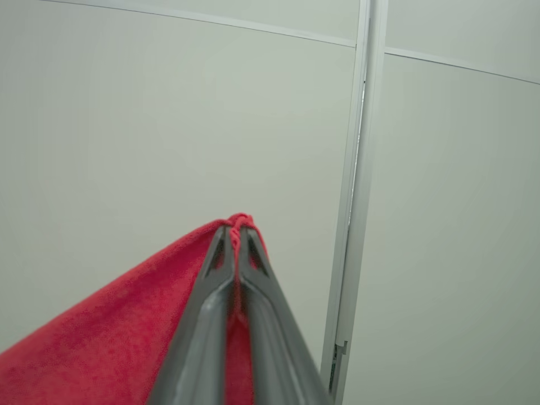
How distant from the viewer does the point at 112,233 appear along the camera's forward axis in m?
0.594

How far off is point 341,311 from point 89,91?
2.596 feet

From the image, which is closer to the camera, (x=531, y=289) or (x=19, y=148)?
(x=19, y=148)

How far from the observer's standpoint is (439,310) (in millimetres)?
741

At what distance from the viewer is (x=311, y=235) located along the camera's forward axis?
68.9 cm

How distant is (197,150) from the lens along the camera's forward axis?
2.057ft

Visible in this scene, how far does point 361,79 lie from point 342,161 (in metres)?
0.205

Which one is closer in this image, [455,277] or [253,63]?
[253,63]

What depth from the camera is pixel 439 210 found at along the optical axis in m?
0.751

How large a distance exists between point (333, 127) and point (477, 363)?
2.406 ft

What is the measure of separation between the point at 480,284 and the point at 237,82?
0.819 m

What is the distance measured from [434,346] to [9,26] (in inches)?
50.53

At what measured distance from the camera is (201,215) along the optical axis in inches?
24.99

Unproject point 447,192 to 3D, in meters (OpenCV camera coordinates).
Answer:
(0.459, -0.027, 0.753)

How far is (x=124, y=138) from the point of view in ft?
1.950

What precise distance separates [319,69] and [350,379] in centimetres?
77.2

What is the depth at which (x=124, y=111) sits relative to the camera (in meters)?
0.594

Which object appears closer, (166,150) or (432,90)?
(166,150)

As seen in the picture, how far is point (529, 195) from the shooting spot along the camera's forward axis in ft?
2.606

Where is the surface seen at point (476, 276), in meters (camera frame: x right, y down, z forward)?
(0.551, 0.198, 0.764)

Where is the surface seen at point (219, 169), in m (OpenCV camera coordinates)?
(-0.117, -0.077, 0.638)
